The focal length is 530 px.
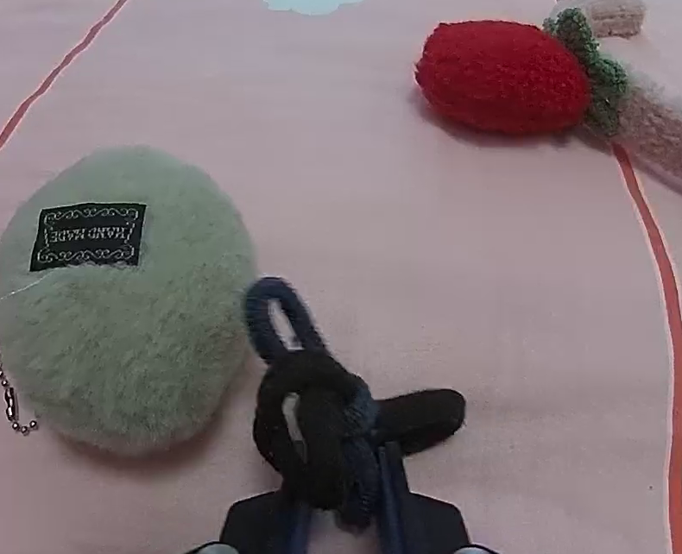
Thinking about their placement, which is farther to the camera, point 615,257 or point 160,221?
point 615,257

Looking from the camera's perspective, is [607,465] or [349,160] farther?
[349,160]

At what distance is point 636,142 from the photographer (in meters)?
0.18

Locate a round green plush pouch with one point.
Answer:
(120, 301)

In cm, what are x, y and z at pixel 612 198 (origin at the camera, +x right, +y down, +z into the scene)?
(9.7, -3.0, 17.1)

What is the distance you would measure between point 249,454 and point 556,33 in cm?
18.7

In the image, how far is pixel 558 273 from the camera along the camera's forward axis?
0.15m

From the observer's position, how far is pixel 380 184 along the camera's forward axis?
167 mm

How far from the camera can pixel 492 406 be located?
126 millimetres

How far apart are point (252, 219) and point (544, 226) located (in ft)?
0.30

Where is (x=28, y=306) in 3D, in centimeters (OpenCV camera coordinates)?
(-6.3, 0.5, 9.2)

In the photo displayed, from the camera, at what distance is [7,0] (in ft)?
0.87

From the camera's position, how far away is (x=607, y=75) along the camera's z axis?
0.557 ft

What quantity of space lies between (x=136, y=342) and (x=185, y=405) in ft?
0.06

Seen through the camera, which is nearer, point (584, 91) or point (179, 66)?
point (584, 91)

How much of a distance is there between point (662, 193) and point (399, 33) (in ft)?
0.44

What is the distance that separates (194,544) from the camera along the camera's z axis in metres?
0.10

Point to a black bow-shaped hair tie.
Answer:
(310, 413)

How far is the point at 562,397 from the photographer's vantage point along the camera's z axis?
0.13m
